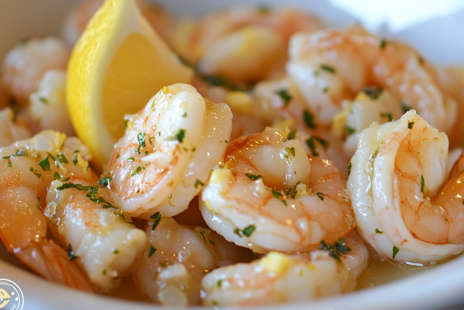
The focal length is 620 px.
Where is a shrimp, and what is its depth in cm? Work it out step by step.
Position in the image: (364, 68)
Edges: (289, 53), (454, 102)
Span in the image = sqrt((454 - 289)**2 + (102 - 53)**2) = 172 px
Physical span ~ 6.1 cm
Depth = focal length * physical span / span in the image = 620 * 6.1 / 172 = 22.0 cm
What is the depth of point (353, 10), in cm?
28.7
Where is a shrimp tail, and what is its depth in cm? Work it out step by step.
Position in the image: (53, 264)
Edges: (13, 250), (92, 289)
Span in the image = sqrt((92 - 13)**2 + (289 - 250)**2) = 88 px
Physical span ~ 2.2 cm
Depth = focal length * physical span / span in the image = 620 * 2.2 / 88 = 15.5 cm
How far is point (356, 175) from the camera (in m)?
0.165
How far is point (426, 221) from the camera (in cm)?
16.0
